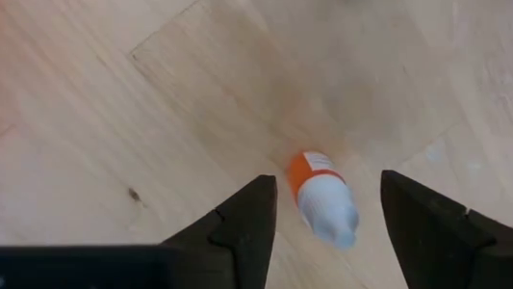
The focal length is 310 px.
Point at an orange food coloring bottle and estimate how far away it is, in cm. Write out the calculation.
Position in the image: (321, 198)
Opposite edges: (301, 212), (348, 187)
Apparent span = √((348 − 301)² + (212 − 187)²) = 53 px
Physical span ≈ 1.7 cm
Depth = focal length × physical span ÷ apparent span = 310 × 1.7 ÷ 53 = 9.9 cm
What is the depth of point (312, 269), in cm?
13.8
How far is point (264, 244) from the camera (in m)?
0.081
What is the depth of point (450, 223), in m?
0.067
